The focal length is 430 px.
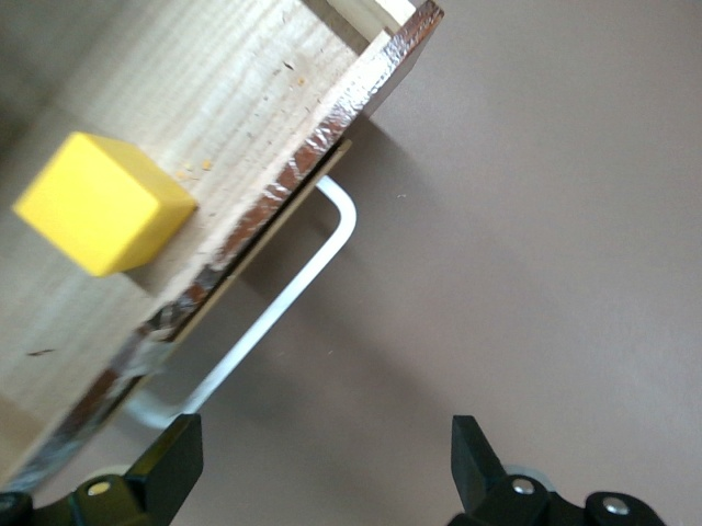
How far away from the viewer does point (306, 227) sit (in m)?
0.366

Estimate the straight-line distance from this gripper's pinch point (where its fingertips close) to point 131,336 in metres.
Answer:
0.099

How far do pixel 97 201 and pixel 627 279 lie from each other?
15.76 inches

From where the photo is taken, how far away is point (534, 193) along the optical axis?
0.359 metres

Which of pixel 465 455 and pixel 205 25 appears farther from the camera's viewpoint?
pixel 205 25

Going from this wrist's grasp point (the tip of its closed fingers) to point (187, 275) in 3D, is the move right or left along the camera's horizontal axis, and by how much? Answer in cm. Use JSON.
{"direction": "left", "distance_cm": 6.6}

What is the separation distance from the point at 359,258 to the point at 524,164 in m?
0.160

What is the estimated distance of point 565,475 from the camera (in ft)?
1.297

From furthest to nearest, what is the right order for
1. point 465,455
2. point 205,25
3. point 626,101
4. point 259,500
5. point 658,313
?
1. point 259,500
2. point 658,313
3. point 626,101
4. point 205,25
5. point 465,455

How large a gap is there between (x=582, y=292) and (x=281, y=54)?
1.018 ft

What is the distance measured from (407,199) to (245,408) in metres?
0.239

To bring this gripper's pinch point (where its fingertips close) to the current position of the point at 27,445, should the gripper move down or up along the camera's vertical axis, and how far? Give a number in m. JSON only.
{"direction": "down", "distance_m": 0.042}

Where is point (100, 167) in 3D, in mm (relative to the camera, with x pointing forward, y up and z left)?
(193, 46, 116)

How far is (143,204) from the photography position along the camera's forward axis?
0.644ft

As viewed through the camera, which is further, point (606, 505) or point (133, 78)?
point (133, 78)

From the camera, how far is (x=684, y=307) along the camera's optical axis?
1.220 ft

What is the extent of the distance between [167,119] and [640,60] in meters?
0.364

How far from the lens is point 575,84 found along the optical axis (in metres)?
0.347

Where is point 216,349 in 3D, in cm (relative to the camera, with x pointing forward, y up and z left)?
(38.2, -7.3, 12.4)

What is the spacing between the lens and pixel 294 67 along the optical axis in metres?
0.235

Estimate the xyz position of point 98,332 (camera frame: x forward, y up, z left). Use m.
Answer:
(0.258, -0.040, 0.157)

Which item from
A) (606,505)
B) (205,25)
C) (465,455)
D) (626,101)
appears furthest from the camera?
(626,101)

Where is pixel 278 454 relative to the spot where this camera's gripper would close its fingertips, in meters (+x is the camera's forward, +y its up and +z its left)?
(0.233, -0.113, 0.061)

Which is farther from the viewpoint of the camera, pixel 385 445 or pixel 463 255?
pixel 385 445

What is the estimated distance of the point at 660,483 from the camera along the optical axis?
395mm

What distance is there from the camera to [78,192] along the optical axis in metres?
0.194

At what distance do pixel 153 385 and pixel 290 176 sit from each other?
301 mm
